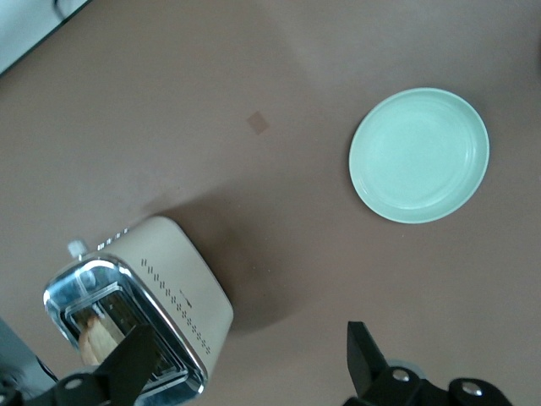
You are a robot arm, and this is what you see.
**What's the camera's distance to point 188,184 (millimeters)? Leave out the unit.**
560

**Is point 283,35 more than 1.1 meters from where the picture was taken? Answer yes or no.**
No.

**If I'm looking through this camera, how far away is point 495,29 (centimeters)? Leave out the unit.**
44.7

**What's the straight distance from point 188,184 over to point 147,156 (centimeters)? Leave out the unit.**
8.4

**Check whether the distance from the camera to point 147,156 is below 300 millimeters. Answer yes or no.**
No.

